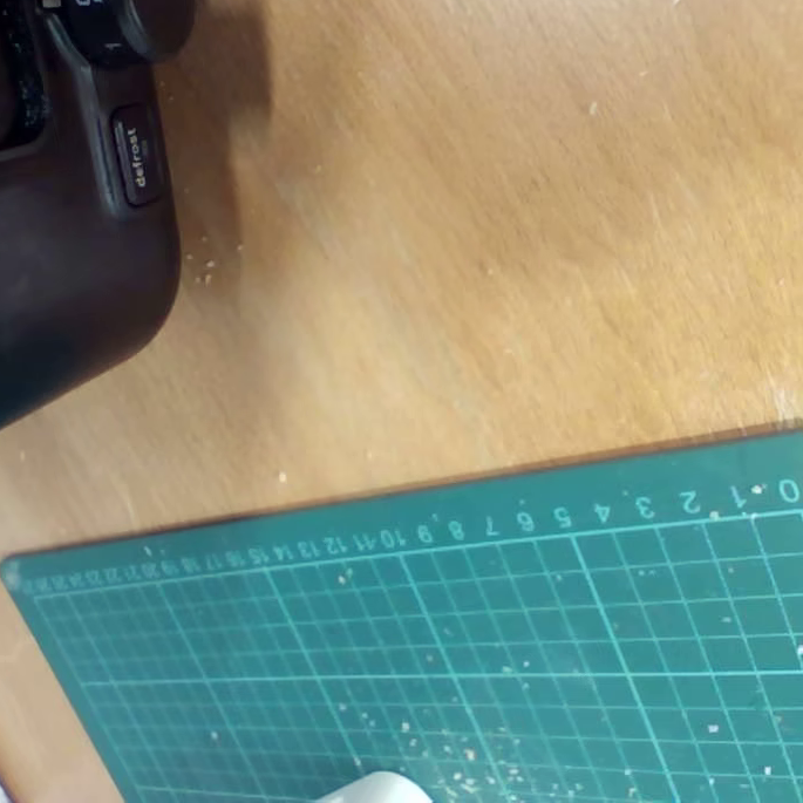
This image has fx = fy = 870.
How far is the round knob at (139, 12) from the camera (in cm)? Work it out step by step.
Physical span ≈ 3.6 cm
Edges: (63, 12), (195, 12)
Span in pixels = 195 - 63 = 132 px
Distance = focal length * physical span / span in pixels = 870 * 3.6 / 132 = 23.7 cm
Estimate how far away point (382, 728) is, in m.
0.40
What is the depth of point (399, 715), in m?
0.39
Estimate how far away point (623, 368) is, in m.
0.28
